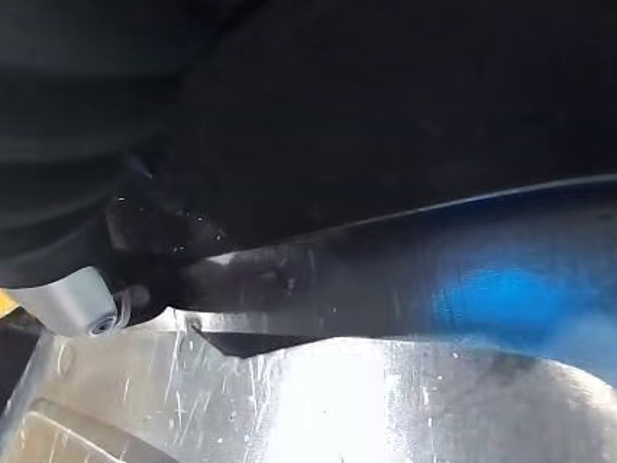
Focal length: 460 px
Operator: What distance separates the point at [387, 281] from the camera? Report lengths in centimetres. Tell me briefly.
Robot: 9.8 cm.
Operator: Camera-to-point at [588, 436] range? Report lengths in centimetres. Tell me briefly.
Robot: Depth: 9.2 cm.
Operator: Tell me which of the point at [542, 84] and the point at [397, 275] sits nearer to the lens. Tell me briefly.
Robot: The point at [542, 84] is the nearer one.
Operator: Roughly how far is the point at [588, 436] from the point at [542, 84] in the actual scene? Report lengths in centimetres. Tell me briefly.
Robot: 7.1 cm or so.
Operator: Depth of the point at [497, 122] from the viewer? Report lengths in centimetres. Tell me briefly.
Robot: The camera is 7.4 cm from the point at [497, 122].
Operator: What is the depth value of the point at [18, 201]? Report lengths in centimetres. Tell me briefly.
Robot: Roughly 7.4 cm from the viewpoint.
